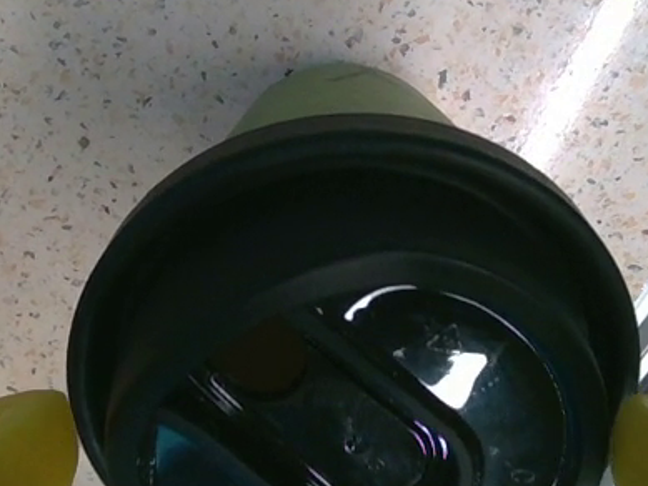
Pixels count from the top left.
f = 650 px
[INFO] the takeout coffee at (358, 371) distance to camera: 9cm
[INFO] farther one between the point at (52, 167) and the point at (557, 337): the point at (52, 167)
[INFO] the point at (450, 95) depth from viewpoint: 19cm
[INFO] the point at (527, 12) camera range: 18cm
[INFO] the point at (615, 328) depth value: 9cm
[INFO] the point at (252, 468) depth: 9cm
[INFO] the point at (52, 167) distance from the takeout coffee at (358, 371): 15cm
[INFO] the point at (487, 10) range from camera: 18cm
